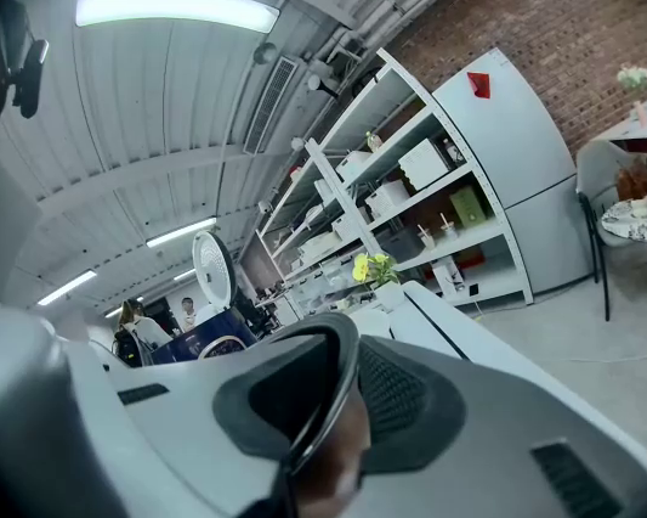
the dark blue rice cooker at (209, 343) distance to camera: 36.6 cm
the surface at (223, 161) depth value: 200.6 cm
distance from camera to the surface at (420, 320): 31.4 cm
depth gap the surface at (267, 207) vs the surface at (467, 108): 210.9 cm
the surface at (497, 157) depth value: 67.0 cm
